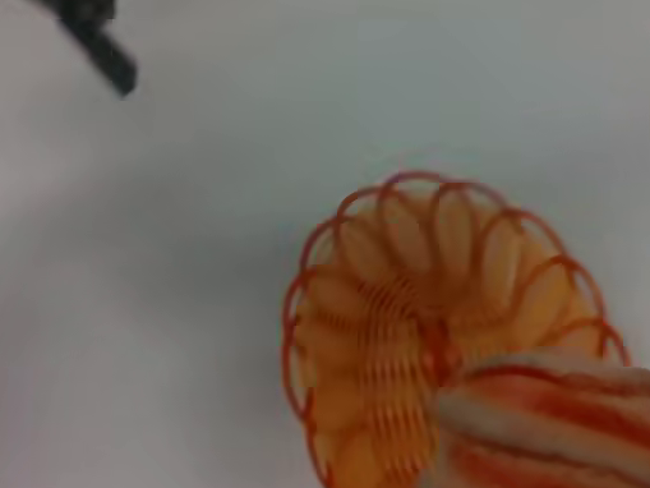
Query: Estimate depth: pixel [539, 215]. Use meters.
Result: 0.39 m
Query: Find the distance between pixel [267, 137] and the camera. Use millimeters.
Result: 435 mm
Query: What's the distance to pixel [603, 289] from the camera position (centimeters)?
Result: 37 cm
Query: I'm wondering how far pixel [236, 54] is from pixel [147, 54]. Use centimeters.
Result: 5 cm
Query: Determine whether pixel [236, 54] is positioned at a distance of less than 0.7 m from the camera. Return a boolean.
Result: true
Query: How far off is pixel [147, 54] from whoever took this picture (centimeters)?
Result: 48 cm
